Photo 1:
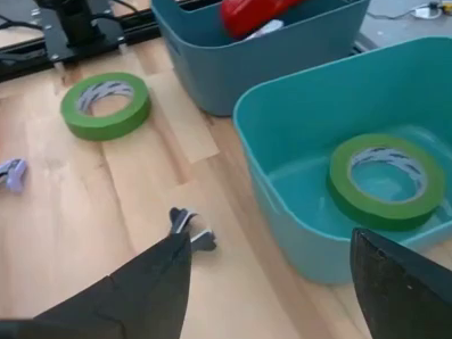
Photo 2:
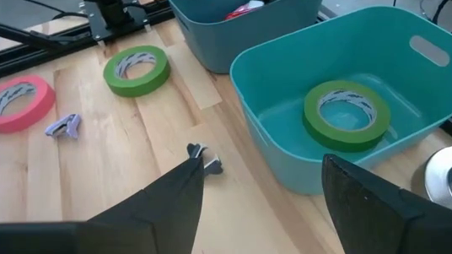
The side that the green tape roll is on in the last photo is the right.
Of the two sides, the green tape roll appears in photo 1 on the right.
